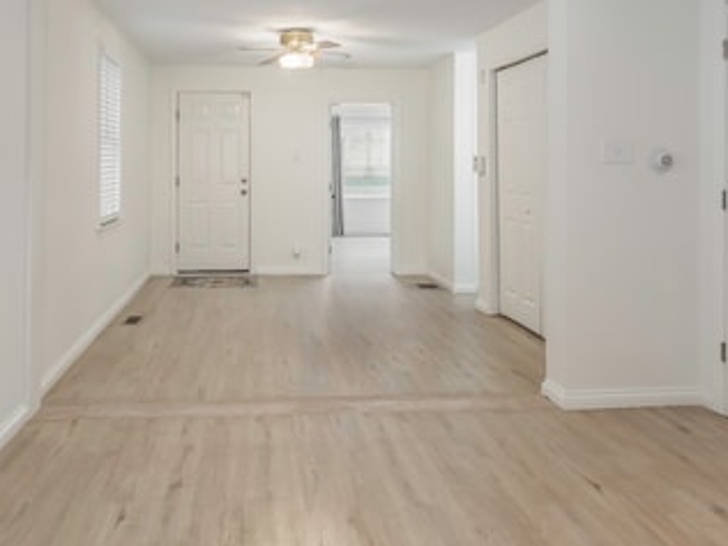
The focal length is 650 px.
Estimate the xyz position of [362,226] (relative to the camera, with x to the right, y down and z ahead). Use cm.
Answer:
(-5, -92, 1225)

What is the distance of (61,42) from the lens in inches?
140

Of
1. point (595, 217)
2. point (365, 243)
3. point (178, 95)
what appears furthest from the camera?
point (365, 243)

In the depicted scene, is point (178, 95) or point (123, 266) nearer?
point (123, 266)

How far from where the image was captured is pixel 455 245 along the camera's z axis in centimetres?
661

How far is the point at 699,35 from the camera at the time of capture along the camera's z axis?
339cm

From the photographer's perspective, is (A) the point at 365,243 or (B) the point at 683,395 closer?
(B) the point at 683,395

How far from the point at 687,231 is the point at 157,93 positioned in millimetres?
5546

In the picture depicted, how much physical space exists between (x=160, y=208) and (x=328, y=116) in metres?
2.16

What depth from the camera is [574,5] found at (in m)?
3.29

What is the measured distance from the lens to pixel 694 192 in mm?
3513

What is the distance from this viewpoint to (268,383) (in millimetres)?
3786

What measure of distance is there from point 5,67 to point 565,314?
2970 millimetres

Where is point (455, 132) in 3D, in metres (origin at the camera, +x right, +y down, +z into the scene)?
(0.89, -1.42, 6.40)

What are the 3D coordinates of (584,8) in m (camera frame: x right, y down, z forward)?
(1.13, -1.38, 3.29)

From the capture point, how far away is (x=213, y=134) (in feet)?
23.4

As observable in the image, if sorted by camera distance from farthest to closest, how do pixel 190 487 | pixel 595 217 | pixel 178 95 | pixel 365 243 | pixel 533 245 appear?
1. pixel 365 243
2. pixel 178 95
3. pixel 533 245
4. pixel 595 217
5. pixel 190 487

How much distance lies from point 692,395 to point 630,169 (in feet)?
4.06

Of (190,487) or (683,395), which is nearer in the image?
(190,487)

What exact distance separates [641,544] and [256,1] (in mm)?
3709

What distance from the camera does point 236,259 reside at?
7439 mm

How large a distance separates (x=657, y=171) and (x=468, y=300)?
9.70ft

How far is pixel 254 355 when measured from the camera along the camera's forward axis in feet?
14.2
